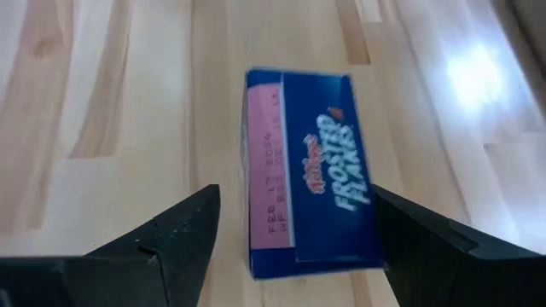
depth of the blue cereal box around 3.3 in
I'd like to know the width of the blue cereal box. around 1.5 in
Longest side of the blue cereal box — how long? around 2.6 in
